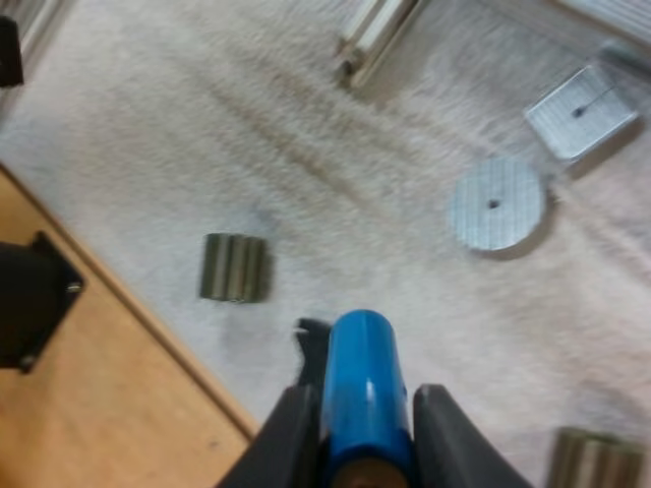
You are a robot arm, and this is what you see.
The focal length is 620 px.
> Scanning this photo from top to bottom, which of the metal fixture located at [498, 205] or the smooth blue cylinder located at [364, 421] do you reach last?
the smooth blue cylinder
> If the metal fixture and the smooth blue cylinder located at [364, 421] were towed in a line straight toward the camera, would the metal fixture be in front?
no
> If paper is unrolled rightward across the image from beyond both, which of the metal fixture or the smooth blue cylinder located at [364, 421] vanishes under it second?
the metal fixture
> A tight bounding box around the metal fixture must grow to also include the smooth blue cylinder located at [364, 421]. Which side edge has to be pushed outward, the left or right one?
left
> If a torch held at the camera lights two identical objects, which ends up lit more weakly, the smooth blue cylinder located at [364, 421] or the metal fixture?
the metal fixture
